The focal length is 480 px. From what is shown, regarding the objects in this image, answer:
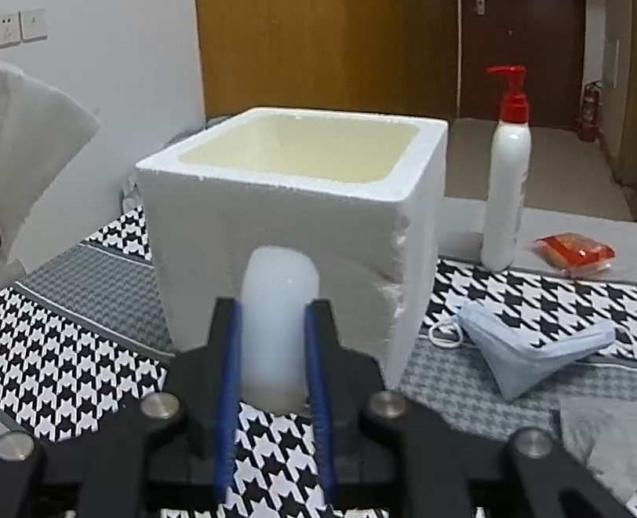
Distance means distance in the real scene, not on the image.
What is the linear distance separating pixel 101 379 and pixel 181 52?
58.51 inches

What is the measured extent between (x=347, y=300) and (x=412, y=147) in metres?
0.111

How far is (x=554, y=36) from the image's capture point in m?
3.132

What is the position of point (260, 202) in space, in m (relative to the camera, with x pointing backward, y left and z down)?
(-0.264, 0.032, -0.031)

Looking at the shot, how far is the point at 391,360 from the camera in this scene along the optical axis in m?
0.291

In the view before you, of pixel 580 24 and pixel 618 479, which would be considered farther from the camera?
pixel 580 24

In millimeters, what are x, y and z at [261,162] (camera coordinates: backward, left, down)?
(-413, 50, -84)

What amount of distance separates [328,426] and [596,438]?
0.850 ft

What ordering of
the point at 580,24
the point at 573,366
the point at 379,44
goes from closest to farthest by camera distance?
1. the point at 573,366
2. the point at 379,44
3. the point at 580,24

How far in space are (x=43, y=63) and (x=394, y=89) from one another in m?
1.444

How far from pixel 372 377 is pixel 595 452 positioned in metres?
0.234

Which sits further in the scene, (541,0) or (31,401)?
(541,0)

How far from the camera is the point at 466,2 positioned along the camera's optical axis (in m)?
3.289

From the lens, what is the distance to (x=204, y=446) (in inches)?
2.97

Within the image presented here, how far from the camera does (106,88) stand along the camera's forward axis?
1272 mm

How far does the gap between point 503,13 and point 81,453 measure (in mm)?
3976

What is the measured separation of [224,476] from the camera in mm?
74

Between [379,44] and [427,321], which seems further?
[379,44]

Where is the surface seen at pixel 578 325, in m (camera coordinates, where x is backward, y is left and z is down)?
(-0.384, -0.233, 0.066)

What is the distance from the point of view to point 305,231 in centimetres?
26.3

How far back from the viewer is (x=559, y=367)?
1.018 ft

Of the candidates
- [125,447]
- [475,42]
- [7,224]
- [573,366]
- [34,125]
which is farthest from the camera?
[475,42]

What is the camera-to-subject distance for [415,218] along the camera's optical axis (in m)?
0.267
